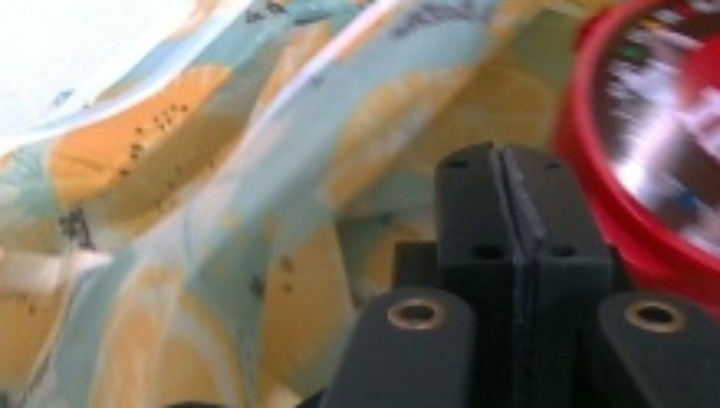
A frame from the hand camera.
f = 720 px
[INFO] depth reading for the spot at pixel (34, 182): 15 centimetres
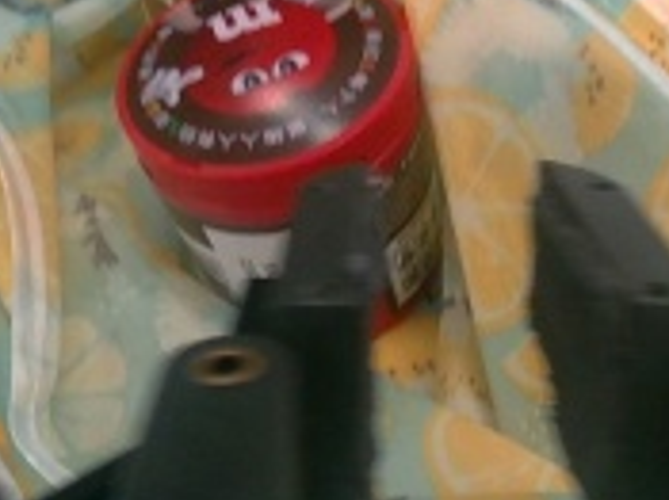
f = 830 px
[INFO] depth reading for the spot at pixel (215, 291): 20 centimetres
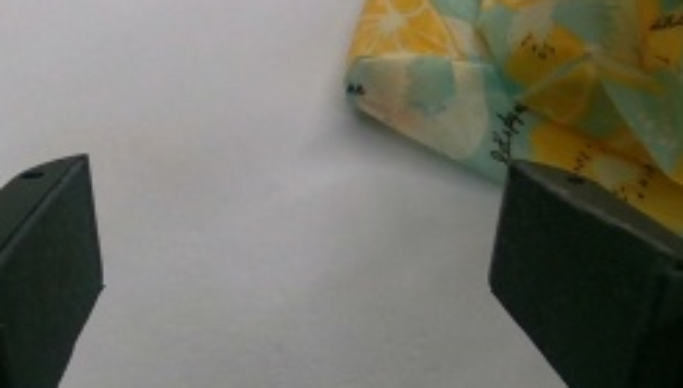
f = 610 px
[INFO] depth reading for the spot at pixel (112, 154): 18 centimetres
